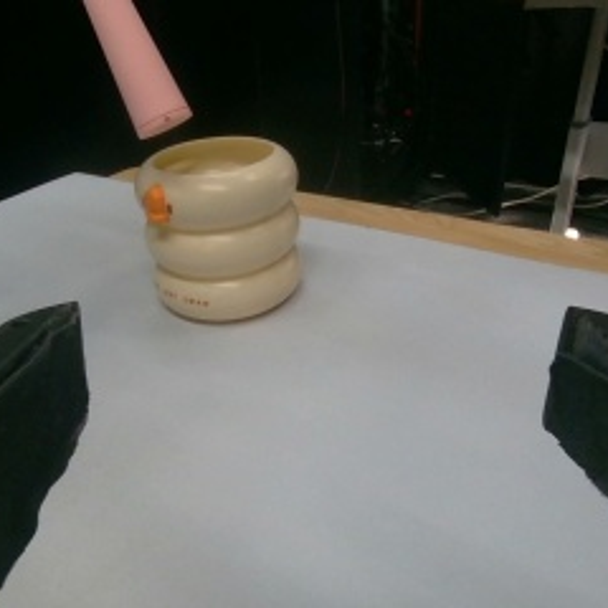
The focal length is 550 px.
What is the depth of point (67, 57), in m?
0.950
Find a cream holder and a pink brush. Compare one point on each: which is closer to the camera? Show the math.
Cream holder: at (214, 183), depth ≈ 31.1 cm
Pink brush: at (158, 107), depth ≈ 27.3 cm
Compare the depths: 27.3 < 31.1
Closer: pink brush
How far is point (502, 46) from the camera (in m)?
1.527
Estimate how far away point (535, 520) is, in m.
0.216
